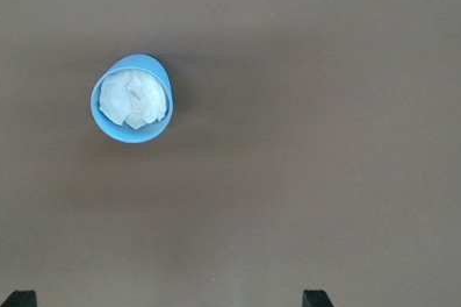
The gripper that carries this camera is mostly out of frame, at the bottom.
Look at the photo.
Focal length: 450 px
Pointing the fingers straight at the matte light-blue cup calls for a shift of 6.9cm to the left and 3.3cm up.
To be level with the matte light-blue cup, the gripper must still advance 30.0cm.
